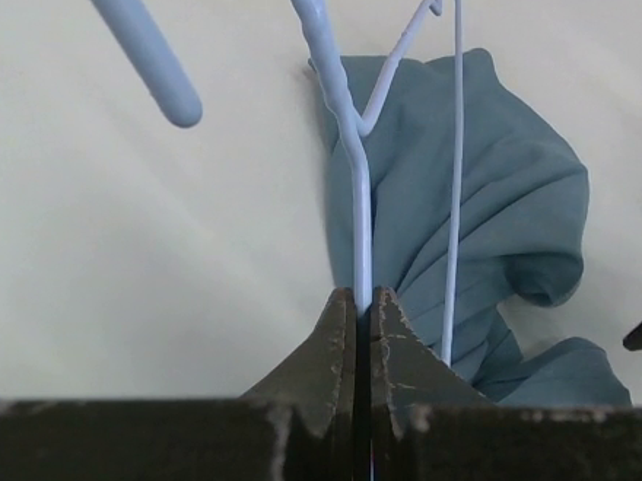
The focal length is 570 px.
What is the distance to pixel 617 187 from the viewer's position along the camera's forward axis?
1.386ft

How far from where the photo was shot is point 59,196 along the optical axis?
1.254 ft

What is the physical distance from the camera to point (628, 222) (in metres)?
0.416

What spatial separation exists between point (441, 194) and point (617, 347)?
0.565 ft

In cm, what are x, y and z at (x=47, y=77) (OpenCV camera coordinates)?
(-18.5, -11.1, 40.2)

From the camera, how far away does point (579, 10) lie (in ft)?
1.510

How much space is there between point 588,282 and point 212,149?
0.285 metres

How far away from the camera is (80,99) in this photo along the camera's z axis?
400 millimetres

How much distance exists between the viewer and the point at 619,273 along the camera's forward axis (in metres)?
0.404

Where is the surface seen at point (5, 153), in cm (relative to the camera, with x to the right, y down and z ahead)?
(-20.4, -5.6, 38.6)

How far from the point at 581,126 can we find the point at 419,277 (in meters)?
0.204

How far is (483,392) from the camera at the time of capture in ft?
1.170

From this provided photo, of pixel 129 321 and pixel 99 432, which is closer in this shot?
pixel 99 432

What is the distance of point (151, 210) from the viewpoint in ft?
1.263

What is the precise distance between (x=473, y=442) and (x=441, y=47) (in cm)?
44.5

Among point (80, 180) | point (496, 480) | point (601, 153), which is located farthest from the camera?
point (601, 153)

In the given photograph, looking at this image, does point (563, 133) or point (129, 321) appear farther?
point (563, 133)

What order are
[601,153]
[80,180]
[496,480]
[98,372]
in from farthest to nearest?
1. [601,153]
2. [80,180]
3. [98,372]
4. [496,480]

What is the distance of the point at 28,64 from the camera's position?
403 mm

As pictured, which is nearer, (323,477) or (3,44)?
(323,477)

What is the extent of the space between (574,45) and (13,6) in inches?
16.71

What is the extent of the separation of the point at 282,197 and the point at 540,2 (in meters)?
0.277

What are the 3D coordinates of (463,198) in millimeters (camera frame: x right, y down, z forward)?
(93, -27, 364)
